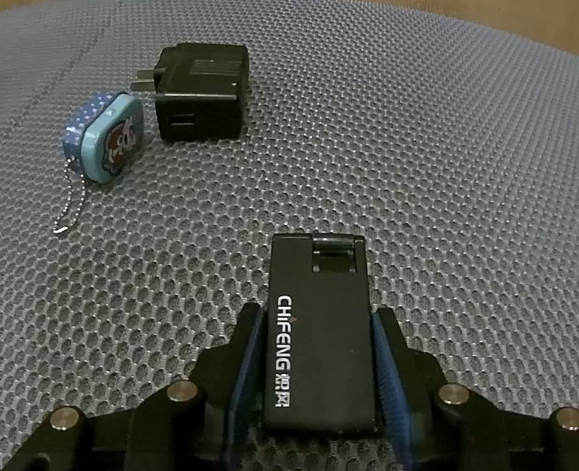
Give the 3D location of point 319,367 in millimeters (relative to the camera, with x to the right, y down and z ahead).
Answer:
(8, 38, 109)

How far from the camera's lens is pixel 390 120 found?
0.198 m

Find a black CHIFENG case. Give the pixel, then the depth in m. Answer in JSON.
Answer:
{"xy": [320, 341], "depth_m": 0.113}

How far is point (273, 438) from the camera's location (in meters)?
0.116

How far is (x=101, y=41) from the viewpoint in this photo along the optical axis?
0.789 feet

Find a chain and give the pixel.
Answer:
[106,137]

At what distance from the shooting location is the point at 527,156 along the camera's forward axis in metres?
0.189

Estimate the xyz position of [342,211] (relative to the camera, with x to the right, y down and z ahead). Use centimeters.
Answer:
(2.2, -1.0, 16.5)

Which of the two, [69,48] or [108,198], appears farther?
[69,48]

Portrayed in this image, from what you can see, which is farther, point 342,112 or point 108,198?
point 342,112

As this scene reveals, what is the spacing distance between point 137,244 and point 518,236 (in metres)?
0.168

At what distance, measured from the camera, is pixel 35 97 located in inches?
8.12

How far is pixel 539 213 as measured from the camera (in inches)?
6.61

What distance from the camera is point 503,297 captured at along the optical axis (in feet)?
0.476

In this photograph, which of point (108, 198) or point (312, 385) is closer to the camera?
point (312, 385)

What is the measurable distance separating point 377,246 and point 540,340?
0.265 ft

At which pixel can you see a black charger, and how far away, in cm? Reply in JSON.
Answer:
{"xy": [203, 92], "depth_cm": 16.5}

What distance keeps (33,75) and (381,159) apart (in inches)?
9.61

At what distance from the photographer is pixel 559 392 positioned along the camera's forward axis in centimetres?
12.0

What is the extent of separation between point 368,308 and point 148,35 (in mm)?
242
